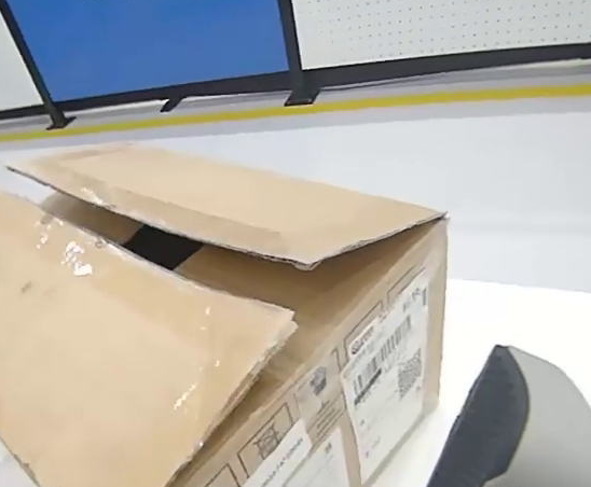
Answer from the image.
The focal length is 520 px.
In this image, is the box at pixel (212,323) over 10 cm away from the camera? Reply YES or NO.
YES
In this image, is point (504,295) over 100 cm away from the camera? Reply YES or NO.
NO
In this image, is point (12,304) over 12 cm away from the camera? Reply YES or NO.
YES
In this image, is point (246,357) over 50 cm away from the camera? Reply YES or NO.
NO
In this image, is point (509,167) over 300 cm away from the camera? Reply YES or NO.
NO
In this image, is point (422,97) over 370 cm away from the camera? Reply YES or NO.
NO
